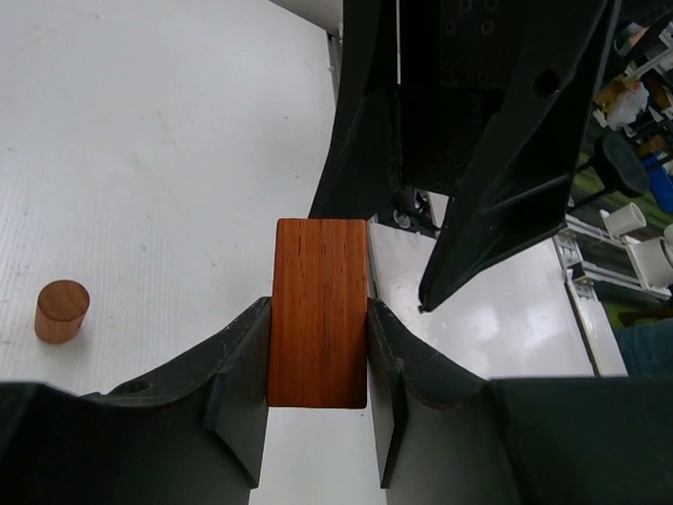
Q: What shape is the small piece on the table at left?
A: It is a short cylinder.
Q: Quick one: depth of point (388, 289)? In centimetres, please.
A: ~53.1 centimetres.
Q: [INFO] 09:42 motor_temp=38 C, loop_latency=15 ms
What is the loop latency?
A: The loop latency is 15 ms.
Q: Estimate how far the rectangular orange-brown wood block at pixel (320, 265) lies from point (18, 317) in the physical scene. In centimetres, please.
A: ~28.0 centimetres.
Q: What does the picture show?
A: A black gripper holds a reddish-brown wooden block above a white table, with another small wooden piece on the table and a cluttered room behind.
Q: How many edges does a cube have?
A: A cube has 12 edges.
